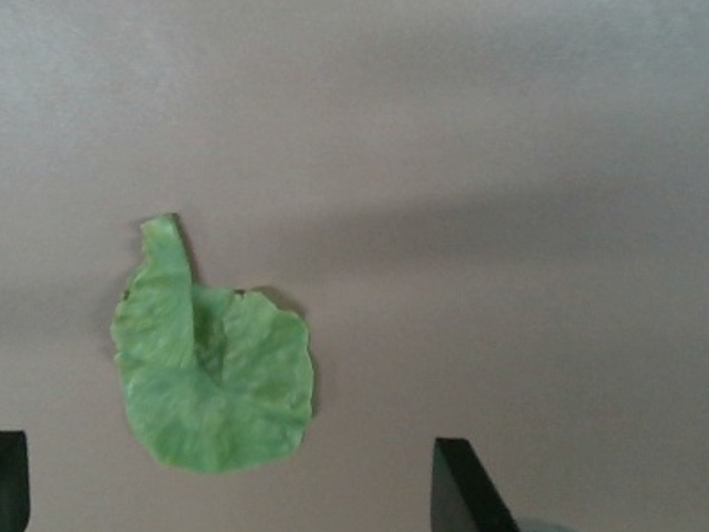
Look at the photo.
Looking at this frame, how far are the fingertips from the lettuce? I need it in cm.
19.8 centimeters.
